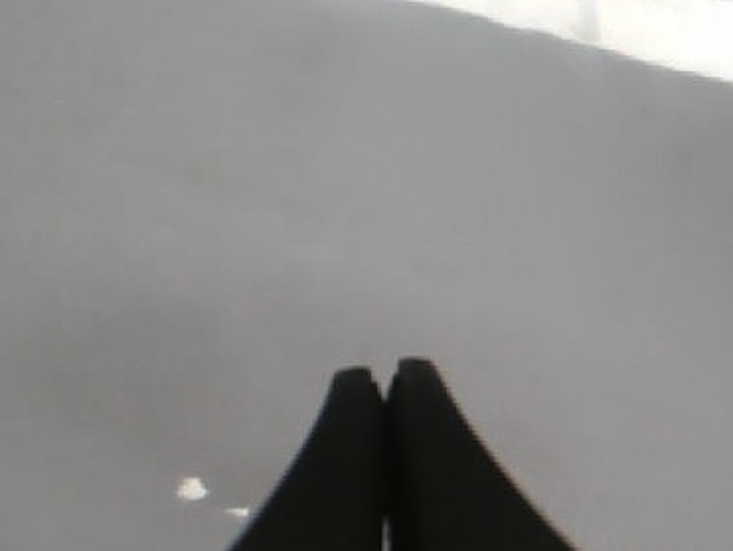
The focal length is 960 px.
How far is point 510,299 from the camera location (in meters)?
0.193

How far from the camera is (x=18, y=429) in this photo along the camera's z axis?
188 mm

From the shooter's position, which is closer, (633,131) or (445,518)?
(445,518)

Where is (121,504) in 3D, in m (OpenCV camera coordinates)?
(-0.045, 0.042, 0.187)

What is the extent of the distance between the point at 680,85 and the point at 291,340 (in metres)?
0.097

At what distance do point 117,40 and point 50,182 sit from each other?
0.032 metres

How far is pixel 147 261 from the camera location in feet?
0.628

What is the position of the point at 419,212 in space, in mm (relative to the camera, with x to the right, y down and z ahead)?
(11, -13, 194)

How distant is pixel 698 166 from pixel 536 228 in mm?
37

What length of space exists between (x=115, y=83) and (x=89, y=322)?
4.9 centimetres

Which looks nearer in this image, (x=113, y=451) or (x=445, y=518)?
(x=445, y=518)

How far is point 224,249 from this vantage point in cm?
19.2

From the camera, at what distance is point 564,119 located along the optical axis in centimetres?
19.8

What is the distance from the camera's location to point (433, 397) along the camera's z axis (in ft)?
0.349

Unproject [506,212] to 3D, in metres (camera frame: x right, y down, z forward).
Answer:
(0.028, -0.013, 0.195)

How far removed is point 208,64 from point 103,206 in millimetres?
36

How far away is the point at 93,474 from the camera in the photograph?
0.615 ft

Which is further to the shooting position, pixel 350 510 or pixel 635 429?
pixel 635 429

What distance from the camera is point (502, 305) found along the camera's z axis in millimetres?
193

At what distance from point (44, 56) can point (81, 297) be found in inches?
1.99

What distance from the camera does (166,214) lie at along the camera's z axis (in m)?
0.193
